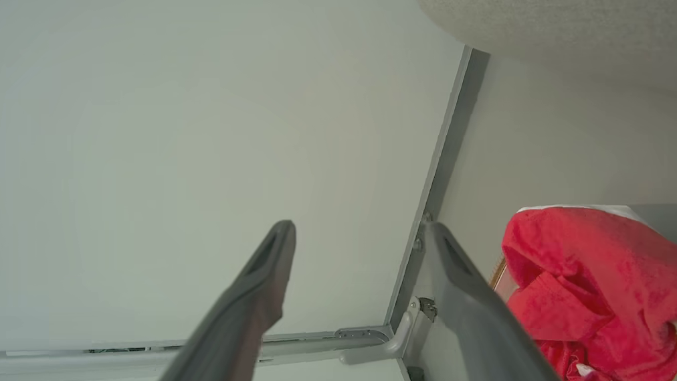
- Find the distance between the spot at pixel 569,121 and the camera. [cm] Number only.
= 54.7
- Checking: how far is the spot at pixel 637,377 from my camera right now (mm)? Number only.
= 298
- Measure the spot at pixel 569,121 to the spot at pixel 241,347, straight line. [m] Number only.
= 0.650
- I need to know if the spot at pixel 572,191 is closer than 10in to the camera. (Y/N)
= N
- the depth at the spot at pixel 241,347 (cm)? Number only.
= 6.9
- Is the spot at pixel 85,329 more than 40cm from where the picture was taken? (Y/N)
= Y
